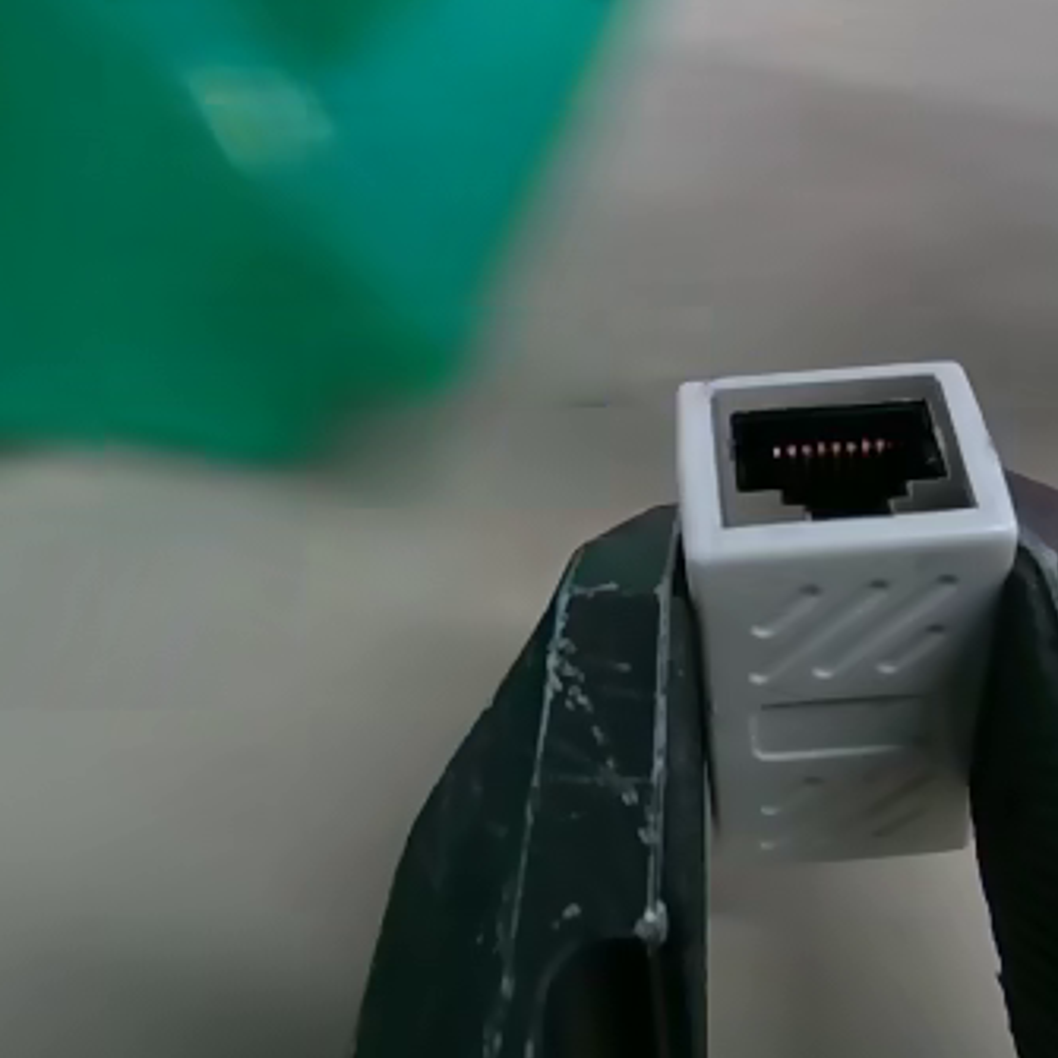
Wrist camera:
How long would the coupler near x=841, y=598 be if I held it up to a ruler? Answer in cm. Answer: 3.5
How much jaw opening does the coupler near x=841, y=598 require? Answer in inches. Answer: 0.7
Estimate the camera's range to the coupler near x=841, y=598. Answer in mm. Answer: 78
